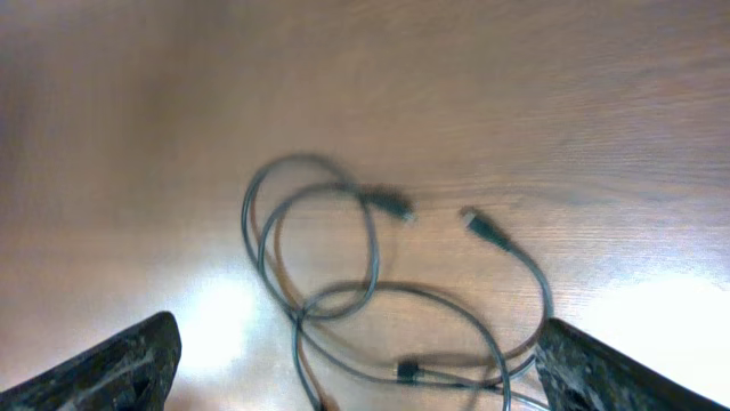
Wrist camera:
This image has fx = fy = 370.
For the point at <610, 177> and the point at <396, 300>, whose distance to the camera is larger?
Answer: point at <396, 300>
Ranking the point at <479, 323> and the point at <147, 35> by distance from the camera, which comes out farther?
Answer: point at <147, 35>
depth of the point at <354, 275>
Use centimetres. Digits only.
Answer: 36.9
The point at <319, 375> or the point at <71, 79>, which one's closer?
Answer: point at <319, 375>
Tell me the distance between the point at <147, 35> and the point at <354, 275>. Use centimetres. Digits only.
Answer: 35.8
